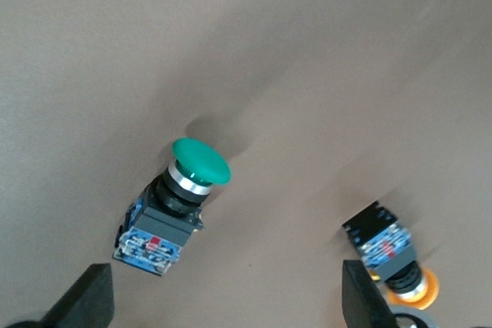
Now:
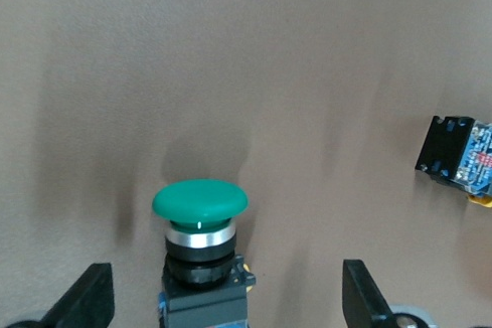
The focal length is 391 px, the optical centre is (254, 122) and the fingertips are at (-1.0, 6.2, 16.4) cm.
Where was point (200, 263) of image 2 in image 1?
[178, 197]
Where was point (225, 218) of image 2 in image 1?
[210, 182]
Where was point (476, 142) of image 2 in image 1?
[388, 234]
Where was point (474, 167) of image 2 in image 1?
[376, 248]
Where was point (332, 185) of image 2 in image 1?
[284, 201]
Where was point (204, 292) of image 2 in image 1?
[169, 215]
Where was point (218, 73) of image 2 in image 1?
[262, 89]
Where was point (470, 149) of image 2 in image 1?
[381, 236]
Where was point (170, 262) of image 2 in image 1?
[160, 184]
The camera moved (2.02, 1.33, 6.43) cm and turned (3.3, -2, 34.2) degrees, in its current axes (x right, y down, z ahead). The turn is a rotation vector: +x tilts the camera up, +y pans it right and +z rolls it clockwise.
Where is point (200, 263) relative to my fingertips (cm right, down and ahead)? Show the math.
In image 1: (178, 197)
Lens distortion: small
Without the rotation = (178, 197) rotated by (-3.3, 2, -34.2) degrees = (253, 245)
Disparity in x = 253 − 200 = 53 px
Pixels from centre = 253 − 254 = -1 px
Depth = (focal length × move right − pixels from centre × move ahead) / disparity = (391 × 2.02 − (-1) × 6.43) / 53 = (789.82 − (-6.43)) / 53 = 796.25 / 53 = 15.0 cm
Right of the camera = (x − centre x) × depth / focal length = (200 − 254) × 15.0 / 391 = -2.1 cm
Down from the camera = (y − centre y) × depth / focal length = (263 − 122) × 15.0 / 391 = 5.4 cm
Offset = (right, down, depth) − fingertips = (-2.1, 5.4, 15.0) − (-1.0, 6.2, 16.4) = (-1.1, -0.8, -1.4) cm
Between the fingers? yes
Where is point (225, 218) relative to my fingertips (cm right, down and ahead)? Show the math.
In image 1: (210, 182)
Lens distortion: small
Without the rotation = (210, 182) rotated by (-3.3, 2, -34.2) degrees = (271, 214)
Disparity in x = 271 − 225 = 46 px
Pixels from centre = 271 − 254 = 17 px
Depth = (focal length × move right − pixels from centre × move ahead) / disparity = (391 × 2.02 − 17 × 6.43) / 46 = (789.82 − 109.31) / 46 = 680.51 / 46 = 14.8 cm
Right of the camera = (x − centre x) × depth / focal length = (225 − 254) × 14.8 / 391 = -1.1 cm
Down from the camera = (y − centre y) × depth / focal length = (218 − 122) × 14.8 / 391 = 3.6 cm
Offset = (right, down, depth) − fingertips = (-1.1, 3.6, 14.8) − (-1.0, 6.2, 16.4) = (-0.1, -2.6, -1.6) cm
Between the fingers? no
